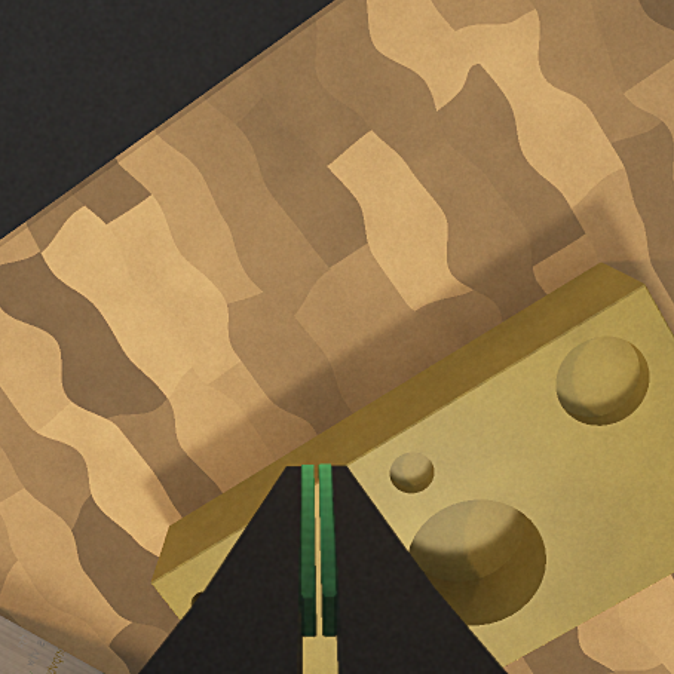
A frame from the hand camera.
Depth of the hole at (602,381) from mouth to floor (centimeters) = 0.8 cm
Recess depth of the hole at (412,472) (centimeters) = 0.5 cm
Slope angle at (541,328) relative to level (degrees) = 90 degrees
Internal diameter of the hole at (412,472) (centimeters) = 1.4 cm
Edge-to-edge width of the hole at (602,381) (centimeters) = 2.8 cm
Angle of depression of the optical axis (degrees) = 75 degrees
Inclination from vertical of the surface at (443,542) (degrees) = 90 degrees
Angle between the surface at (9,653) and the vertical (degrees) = 0 degrees
